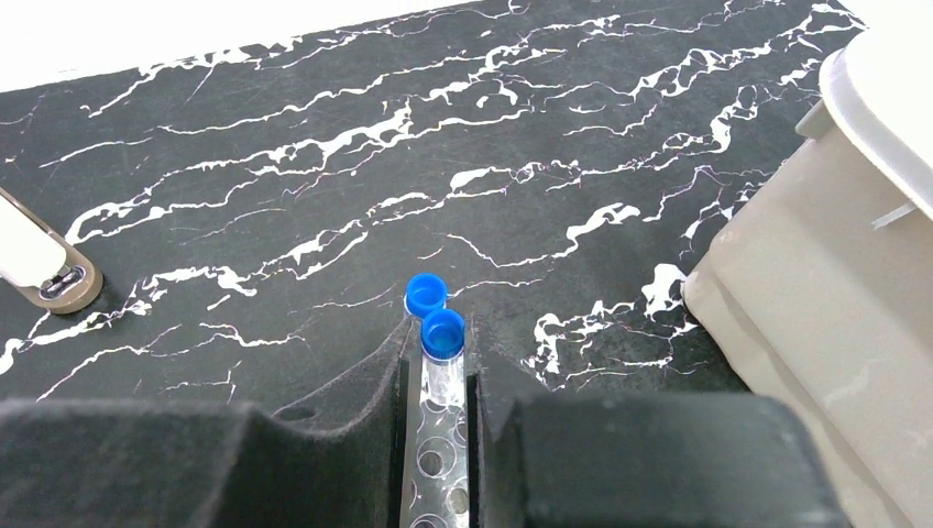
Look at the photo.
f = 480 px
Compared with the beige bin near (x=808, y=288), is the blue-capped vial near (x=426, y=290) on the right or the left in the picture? Left.
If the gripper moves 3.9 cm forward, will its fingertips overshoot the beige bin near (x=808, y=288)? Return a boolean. True
